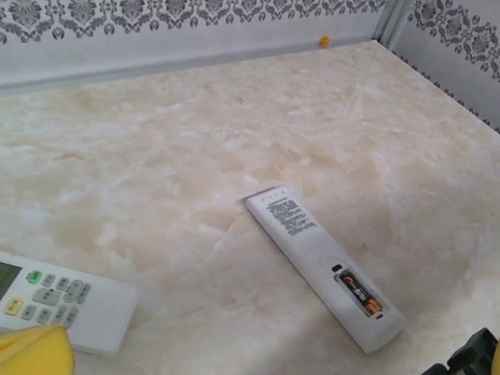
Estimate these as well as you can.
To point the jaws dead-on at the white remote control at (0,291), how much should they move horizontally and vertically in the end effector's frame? 7.9 in left and 4.8 in down.
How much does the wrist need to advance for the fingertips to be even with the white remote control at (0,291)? 6.6 in.
